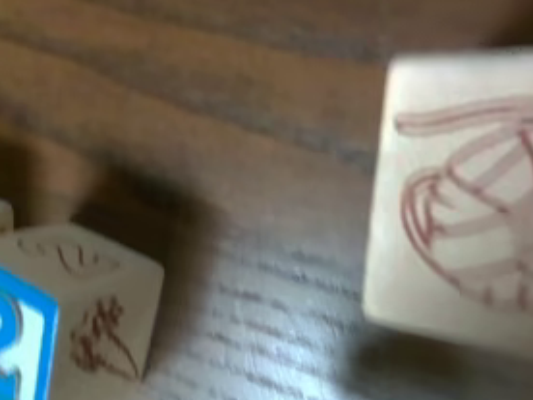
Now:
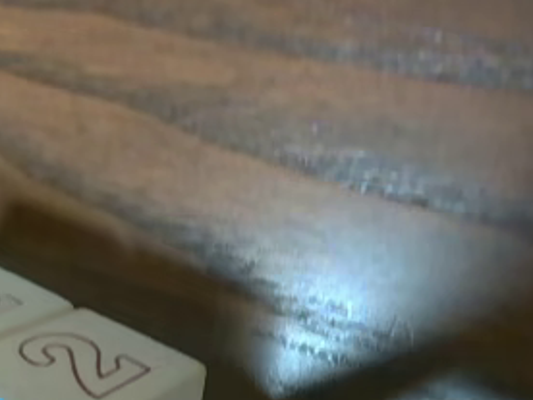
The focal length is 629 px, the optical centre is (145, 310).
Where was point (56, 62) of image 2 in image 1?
[25, 27]
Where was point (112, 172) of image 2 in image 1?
[62, 113]
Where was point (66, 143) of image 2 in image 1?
[29, 90]
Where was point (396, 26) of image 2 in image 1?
[249, 10]
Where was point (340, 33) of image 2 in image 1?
[216, 14]
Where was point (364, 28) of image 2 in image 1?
[230, 11]
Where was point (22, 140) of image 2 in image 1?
out of view
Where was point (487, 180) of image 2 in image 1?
[301, 116]
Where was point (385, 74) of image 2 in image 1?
[242, 43]
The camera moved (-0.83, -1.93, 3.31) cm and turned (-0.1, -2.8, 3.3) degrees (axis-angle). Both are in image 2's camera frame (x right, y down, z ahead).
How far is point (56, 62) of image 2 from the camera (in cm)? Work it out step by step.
In image 1: (25, 27)
Lens distortion: small
Without the rotation = (25, 27) rotated by (0.1, 2.8, -3.3) degrees = (41, 35)
Shift in y = 35 - 62 = -27 px
Pixels from centre = 35 - 310 = -275 px
Depth = (focal length × move down - pixels from centre × move ahead) / shift = (629 × (-1.93) - (-275) × 3.31) / (-27) = (-1213.97 - (-910.25)) / (-27) = -303.72 / (-27) = 11.2 cm
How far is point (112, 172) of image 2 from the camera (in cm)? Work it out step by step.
In image 1: (62, 113)
Lens distortion: small
Without the rotation = (62, 113) rotated by (0.1, 2.8, -3.3) degrees = (82, 117)
Shift in y = 117 - 172 = -55 px
Pixels from centre = 117 - 310 = -193 px
Depth = (focal length × move down - pixels from centre × move ahead) / shift = (629 × (-1.93) - (-193) × 3.31) / (-55) = (-1213.97 - (-638.83)) / (-55) = -575.14 / (-55) = 10.5 cm
